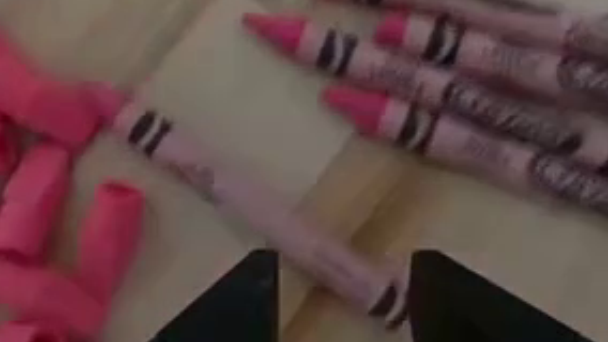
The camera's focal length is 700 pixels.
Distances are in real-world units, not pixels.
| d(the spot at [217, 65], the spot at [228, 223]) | 1.3 in. |
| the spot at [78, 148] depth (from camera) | 5.7 in. |
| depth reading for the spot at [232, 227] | 5.7 in. |
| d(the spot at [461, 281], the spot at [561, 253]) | 2.3 in. |
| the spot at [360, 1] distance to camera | 5.8 in. |
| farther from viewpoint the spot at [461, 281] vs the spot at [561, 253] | The spot at [561, 253]. |
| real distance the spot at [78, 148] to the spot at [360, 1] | 2.6 in. |
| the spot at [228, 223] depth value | 5.7 in. |
